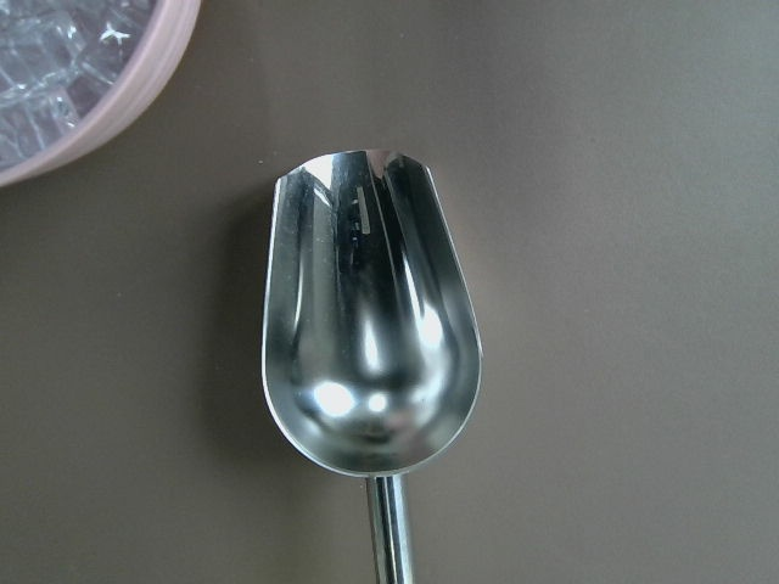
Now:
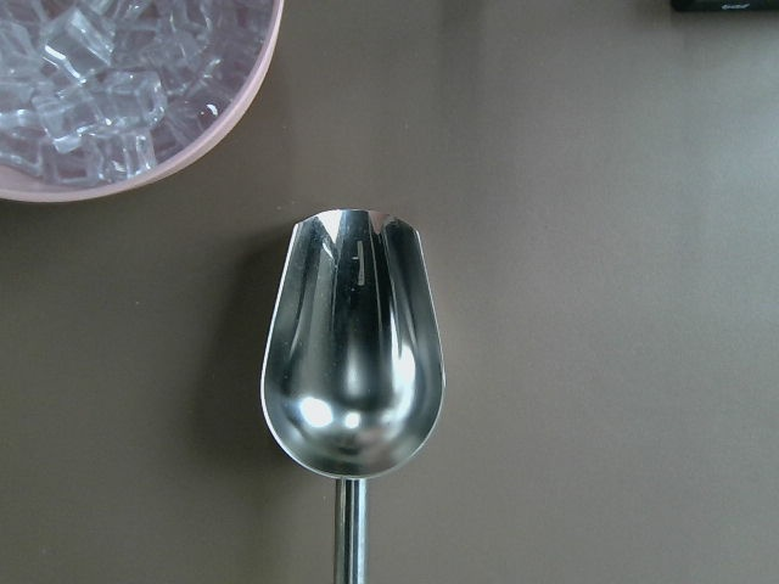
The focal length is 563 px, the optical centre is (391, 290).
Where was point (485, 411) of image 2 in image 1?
[537, 373]
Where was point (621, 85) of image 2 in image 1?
out of view
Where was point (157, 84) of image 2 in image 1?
[70, 28]
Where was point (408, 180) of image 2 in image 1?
[411, 104]
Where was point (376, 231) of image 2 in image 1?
[378, 175]
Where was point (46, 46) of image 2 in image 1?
out of view
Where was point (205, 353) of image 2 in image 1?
[203, 342]
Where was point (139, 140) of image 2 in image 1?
[55, 102]
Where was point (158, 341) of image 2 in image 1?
[150, 334]
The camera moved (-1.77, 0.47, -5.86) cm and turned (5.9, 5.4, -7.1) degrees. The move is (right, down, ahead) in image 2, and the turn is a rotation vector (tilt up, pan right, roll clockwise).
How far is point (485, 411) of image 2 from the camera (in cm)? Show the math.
Match in image 1: (537, 373)
Lens distortion: small
Without the rotation = (537, 373) rotated by (-5.9, -5.4, 7.1) degrees = (469, 445)
Disparity in y = 445 - 411 = 34 px
Pixels from centre = 445 - 290 = 155 px
Depth = (focal length · move down - pixels from centre · move ahead) / disparity = (563 · 0.47 - 155 · (-5.86)) / 34 = (264.61 - (-908.3)) / 34 = 1172.91 / 34 = 34.5 cm
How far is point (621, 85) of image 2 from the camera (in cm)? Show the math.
Match in image 1: out of view, so can't triangulate
Depth by eye ≈ 34.4 cm
